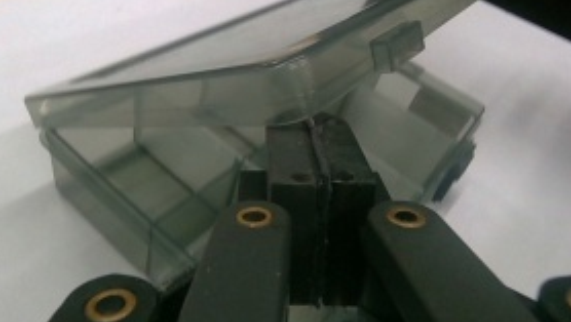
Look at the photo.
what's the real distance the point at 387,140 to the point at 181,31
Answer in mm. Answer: about 171 mm
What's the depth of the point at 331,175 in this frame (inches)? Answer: about 3.1 in
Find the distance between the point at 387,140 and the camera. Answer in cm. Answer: about 23.6 cm
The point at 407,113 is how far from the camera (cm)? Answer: about 24.3 cm
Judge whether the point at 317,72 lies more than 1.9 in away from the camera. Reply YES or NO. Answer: YES
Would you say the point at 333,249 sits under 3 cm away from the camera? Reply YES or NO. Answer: NO
